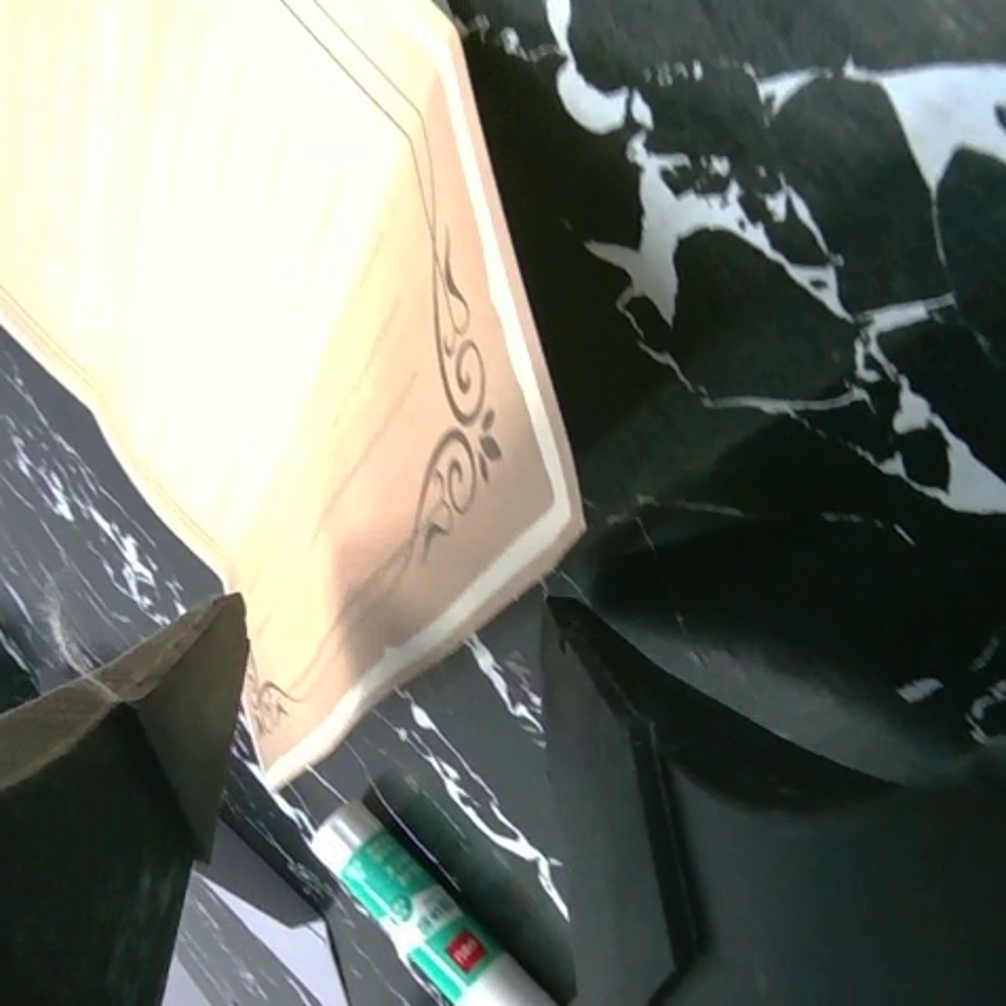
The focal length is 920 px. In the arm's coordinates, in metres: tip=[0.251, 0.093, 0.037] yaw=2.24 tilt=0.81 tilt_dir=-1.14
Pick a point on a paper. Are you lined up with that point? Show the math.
Paper: pixel (186, 173)
Spot straight below the gripper: (385, 617)
Gap right in the picture ≈ -0.078 m
Gap up in the picture ≈ 0.046 m
Picture right, in the arm's axes = (cos(yaw), sin(yaw)) = (cos(2.24), sin(2.24)) = (-0.620, 0.784)
Picture up, in the arm's axes = (-sin(yaw), cos(yaw)) = (-0.784, -0.620)
Move = gap right * picture right + gap up * picture up = -0.078 * (-0.620, 0.784) + 0.046 * (-0.784, -0.620) = (0.012, -0.090) m
New position = tip + move = (0.251, 0.093) + (0.012, -0.090) = (0.263, 0.003) m
Length of the move = sqrt(0.012^2 + (-0.090)^2) = 0.091 m
Lined up (within 0.02 m)? 0.091 >= 0.02, so no
